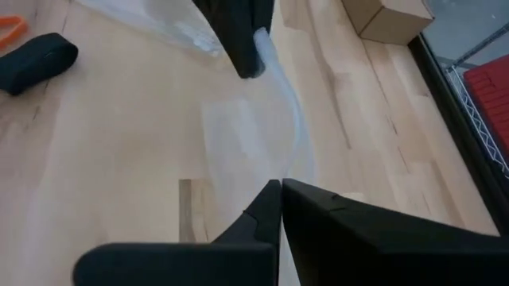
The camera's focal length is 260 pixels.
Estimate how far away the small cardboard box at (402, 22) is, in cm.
38.7
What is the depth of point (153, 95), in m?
0.229
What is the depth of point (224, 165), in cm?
22.2
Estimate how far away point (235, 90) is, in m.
0.262
